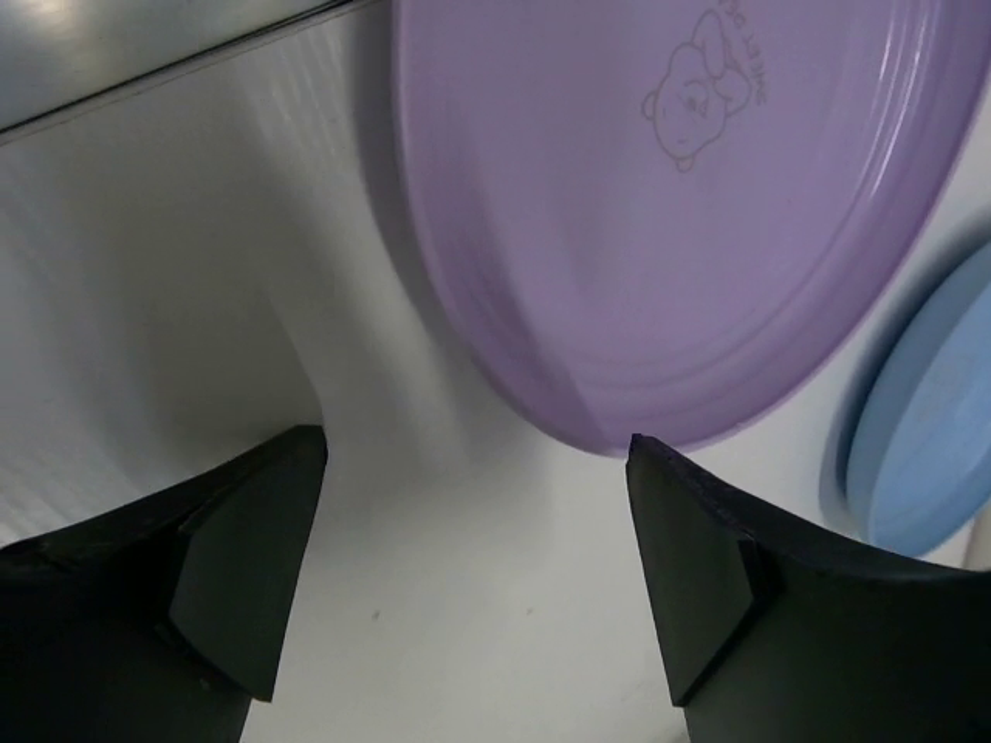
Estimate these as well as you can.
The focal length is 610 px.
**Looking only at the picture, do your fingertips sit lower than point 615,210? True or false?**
True

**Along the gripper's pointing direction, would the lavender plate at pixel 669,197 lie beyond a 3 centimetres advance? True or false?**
True

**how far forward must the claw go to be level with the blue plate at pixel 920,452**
10.5 centimetres

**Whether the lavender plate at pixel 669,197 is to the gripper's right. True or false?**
True

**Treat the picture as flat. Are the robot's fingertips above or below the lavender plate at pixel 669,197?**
Below

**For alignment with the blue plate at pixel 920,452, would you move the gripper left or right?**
Right

